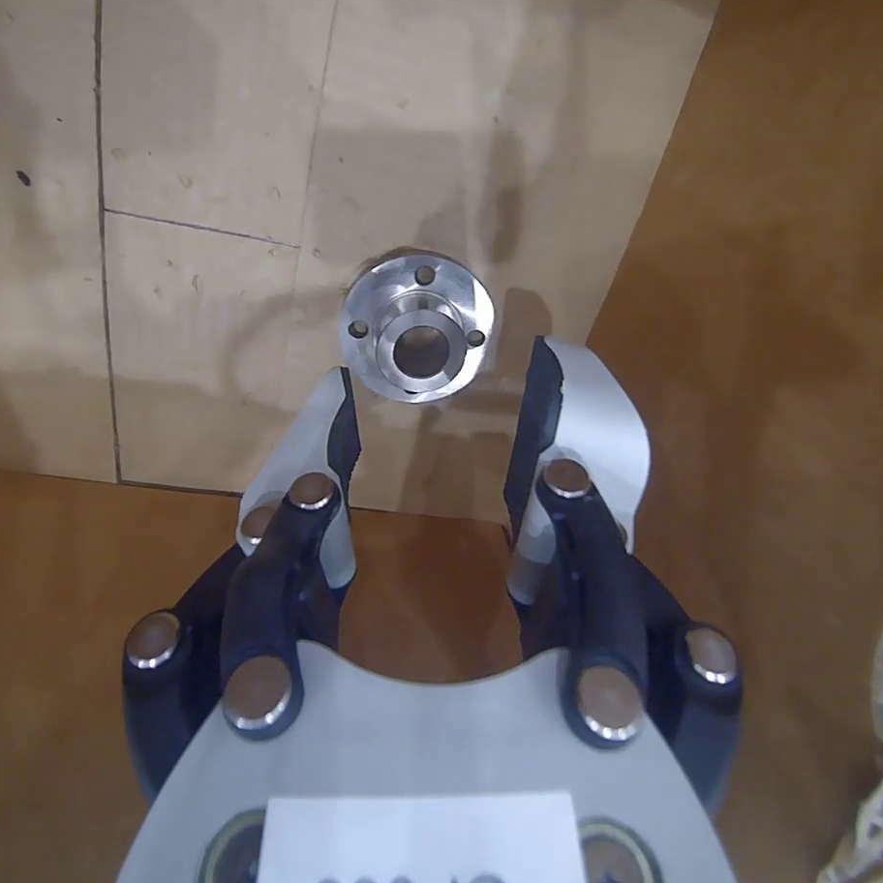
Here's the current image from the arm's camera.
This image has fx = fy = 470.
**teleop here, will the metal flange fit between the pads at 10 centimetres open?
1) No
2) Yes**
2

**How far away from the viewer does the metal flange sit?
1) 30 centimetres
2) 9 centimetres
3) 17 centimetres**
3

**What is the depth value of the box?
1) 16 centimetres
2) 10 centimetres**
2

